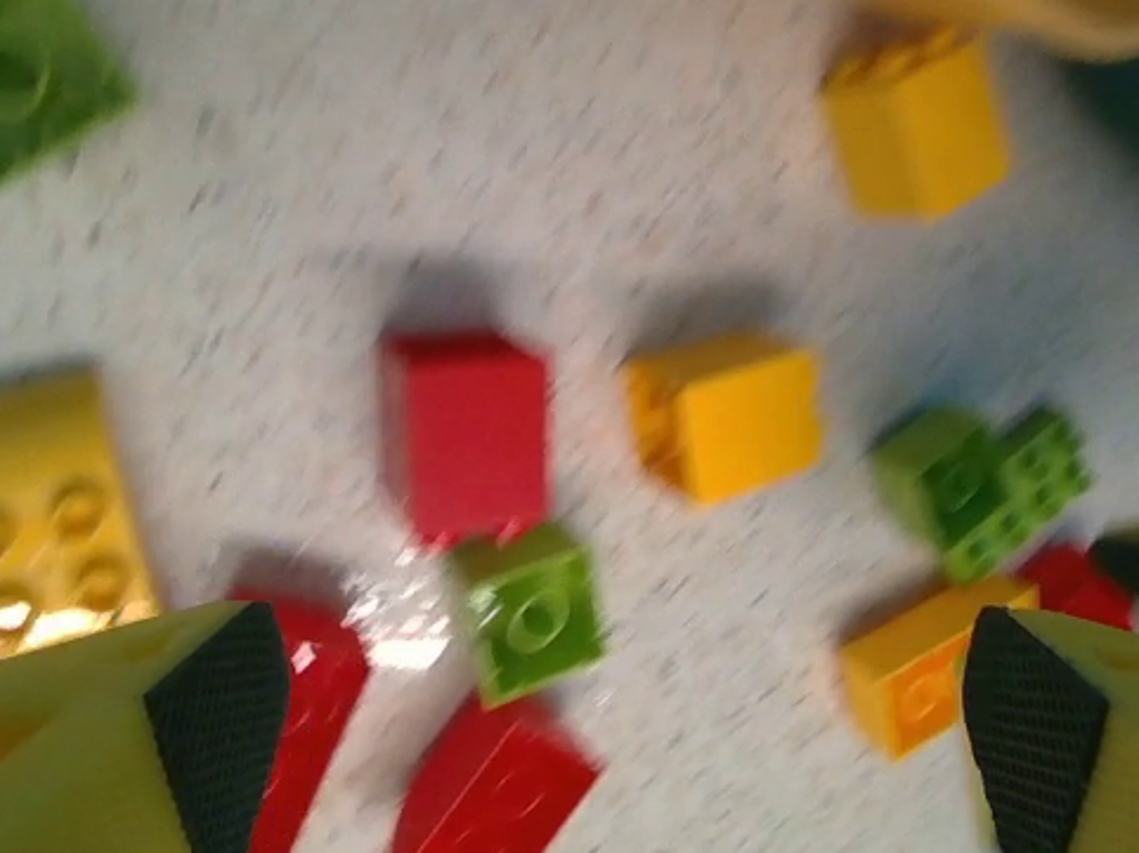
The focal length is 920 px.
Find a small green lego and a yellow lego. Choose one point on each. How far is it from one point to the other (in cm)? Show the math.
Small green lego: at (530, 610), depth ≈ 22.1 cm
Yellow lego: at (915, 126), depth ≈ 23.2 cm
Offset across the image ≈ 15.3 cm
Depth offset = 23.2 − 22.1 = 1.1 cm
Distance = √(offset across the image² + depth offset²) = √(15.3² + 1.1²) = 15.3 cm
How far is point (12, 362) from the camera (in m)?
0.183
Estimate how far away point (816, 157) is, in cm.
25.8
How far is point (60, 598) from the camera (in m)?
0.175
